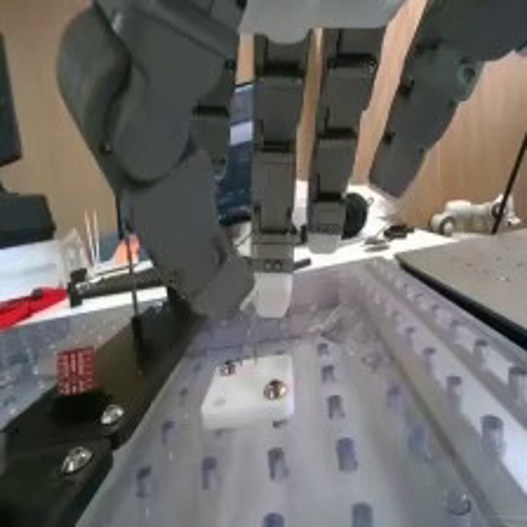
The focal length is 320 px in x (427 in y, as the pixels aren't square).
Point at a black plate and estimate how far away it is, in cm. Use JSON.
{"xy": [41, 471], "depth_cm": 11.6}
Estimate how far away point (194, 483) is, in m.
0.109
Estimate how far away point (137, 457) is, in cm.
12.7
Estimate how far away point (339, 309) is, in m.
0.234
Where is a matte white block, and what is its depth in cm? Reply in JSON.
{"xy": [241, 408], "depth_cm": 13.2}
